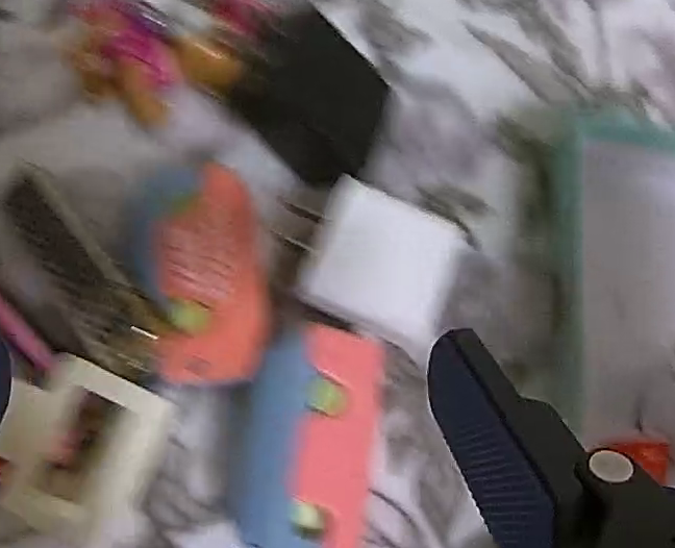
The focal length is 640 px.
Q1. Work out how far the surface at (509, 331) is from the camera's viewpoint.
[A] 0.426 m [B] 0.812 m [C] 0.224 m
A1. [C] 0.224 m

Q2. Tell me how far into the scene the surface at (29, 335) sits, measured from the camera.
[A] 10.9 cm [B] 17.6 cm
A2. [B] 17.6 cm

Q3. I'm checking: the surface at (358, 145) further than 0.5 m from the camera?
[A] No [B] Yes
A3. [A] No

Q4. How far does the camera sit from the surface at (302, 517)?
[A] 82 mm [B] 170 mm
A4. [B] 170 mm

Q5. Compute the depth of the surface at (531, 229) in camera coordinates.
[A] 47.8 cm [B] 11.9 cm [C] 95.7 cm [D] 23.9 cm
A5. [D] 23.9 cm

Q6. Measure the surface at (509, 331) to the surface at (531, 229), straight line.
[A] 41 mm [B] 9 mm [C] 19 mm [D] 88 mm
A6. [A] 41 mm

